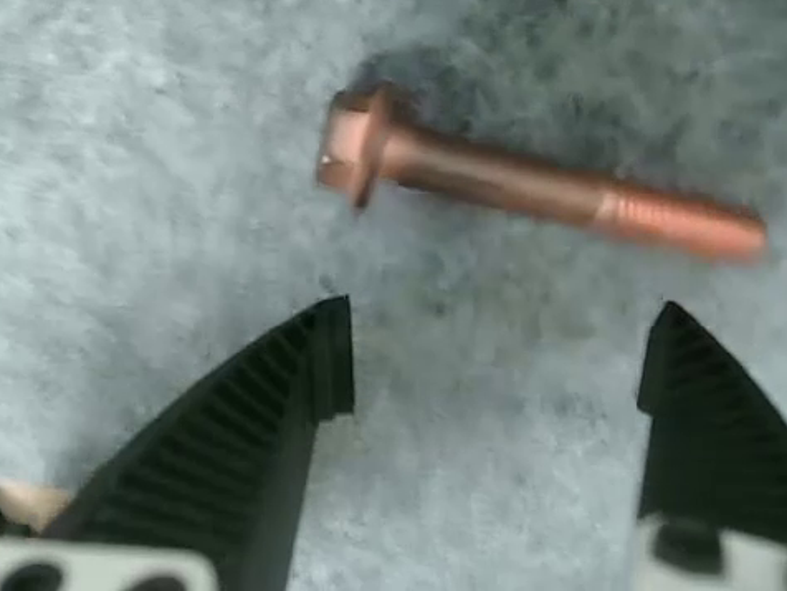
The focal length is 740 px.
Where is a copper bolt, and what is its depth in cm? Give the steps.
Pixel: (531, 186)
Endpoints: (323, 138), (700, 194)
Span in the image = sqrt((700 - 323)**2 + (194 - 138)**2) = 381 px
Real span ~ 6.5 cm
Depth = focal length * real span / span in the image = 740 * 6.5 / 381 = 12.6 cm
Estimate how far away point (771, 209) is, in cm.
12.9
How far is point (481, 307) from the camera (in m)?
0.15
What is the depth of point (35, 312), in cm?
16.0
